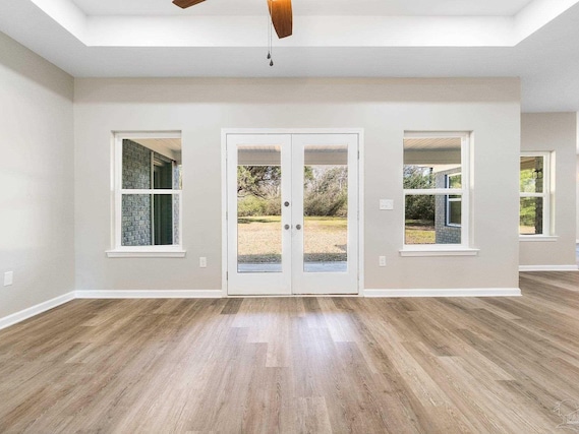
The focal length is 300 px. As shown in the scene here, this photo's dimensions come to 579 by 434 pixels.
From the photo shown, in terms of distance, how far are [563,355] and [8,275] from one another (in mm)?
4793

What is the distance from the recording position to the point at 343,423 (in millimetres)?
1574

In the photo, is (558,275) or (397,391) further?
(558,275)

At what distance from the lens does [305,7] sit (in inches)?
115

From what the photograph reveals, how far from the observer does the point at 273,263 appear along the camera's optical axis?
384cm

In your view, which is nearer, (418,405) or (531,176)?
(418,405)

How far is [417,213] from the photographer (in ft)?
13.1

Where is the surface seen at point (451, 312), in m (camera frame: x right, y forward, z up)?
(1.72, 3.25, -1.02)

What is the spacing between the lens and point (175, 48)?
10.0 feet

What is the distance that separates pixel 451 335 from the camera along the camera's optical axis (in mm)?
2658

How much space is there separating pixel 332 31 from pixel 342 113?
952 mm

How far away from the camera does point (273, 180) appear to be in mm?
3811

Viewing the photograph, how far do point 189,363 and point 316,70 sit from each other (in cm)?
327

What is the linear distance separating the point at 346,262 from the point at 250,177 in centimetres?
162

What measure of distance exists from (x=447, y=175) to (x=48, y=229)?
16.0 ft

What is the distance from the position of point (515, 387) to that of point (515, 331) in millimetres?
1059

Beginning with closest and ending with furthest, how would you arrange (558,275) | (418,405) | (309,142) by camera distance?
(418,405) < (309,142) < (558,275)

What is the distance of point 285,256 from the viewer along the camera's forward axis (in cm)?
382

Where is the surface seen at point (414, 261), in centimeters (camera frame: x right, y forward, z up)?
(158, 384, -56)

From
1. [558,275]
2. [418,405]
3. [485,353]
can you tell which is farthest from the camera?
[558,275]

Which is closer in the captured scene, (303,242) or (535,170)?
(303,242)

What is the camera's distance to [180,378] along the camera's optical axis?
6.49 feet

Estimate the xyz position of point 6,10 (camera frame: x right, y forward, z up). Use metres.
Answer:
(-2.36, 2.48, 1.72)
